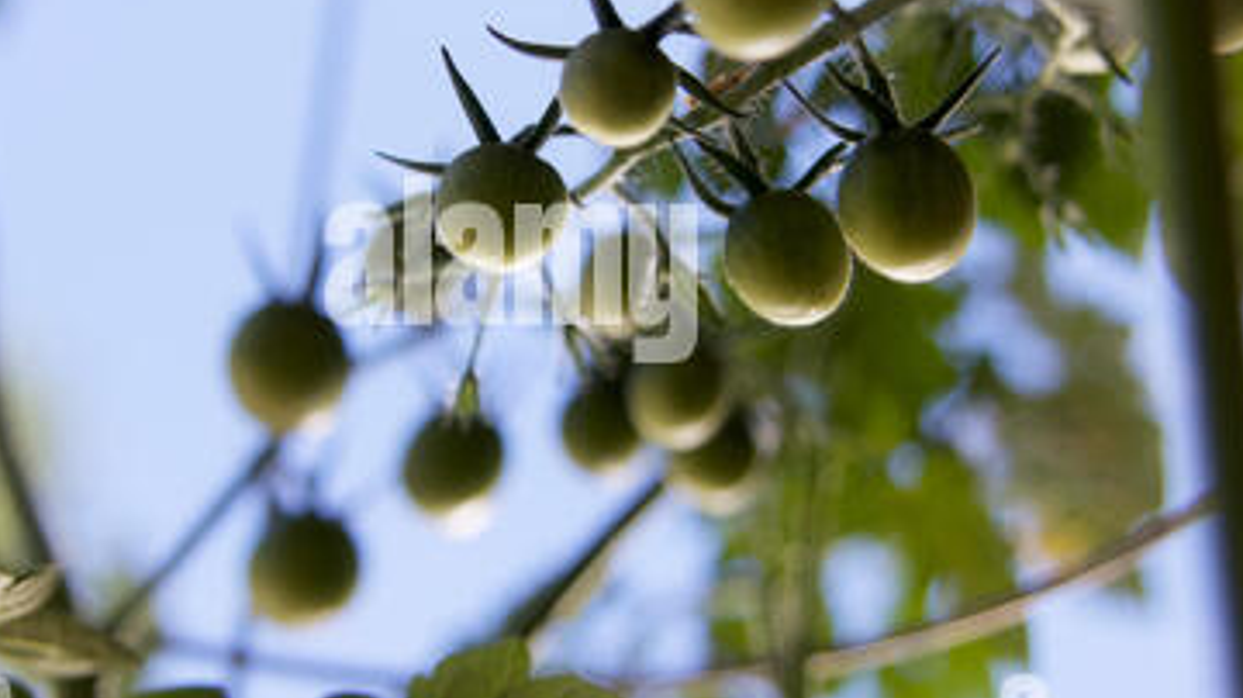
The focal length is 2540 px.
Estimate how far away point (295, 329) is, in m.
0.40
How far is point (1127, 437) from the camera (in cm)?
59.5
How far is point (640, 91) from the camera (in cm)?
29.7
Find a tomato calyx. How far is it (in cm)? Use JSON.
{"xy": [619, 67], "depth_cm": 29.6}
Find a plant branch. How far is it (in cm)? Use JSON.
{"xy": [826, 43], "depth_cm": 30.9}
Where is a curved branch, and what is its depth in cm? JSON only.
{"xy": [578, 568], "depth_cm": 45.9}
